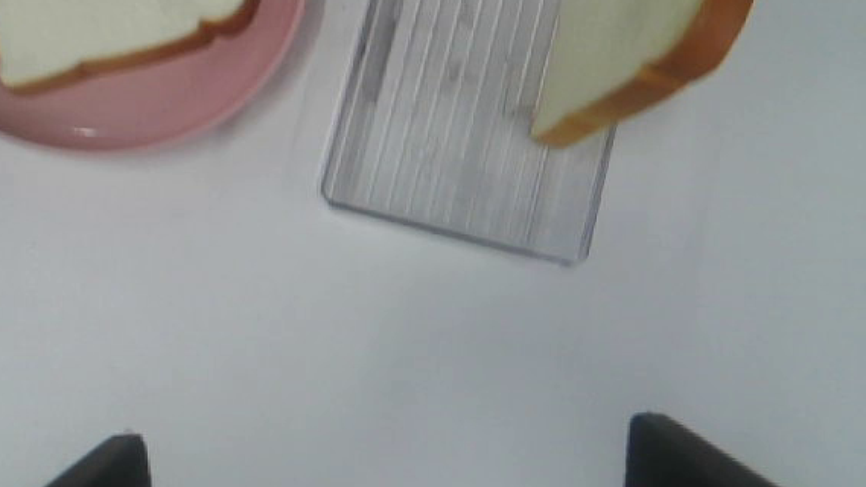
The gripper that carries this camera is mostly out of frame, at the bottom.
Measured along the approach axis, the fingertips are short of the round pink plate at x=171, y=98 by 29.6 centimeters.
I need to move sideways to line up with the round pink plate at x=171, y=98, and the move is 9.9 centimeters to the left.
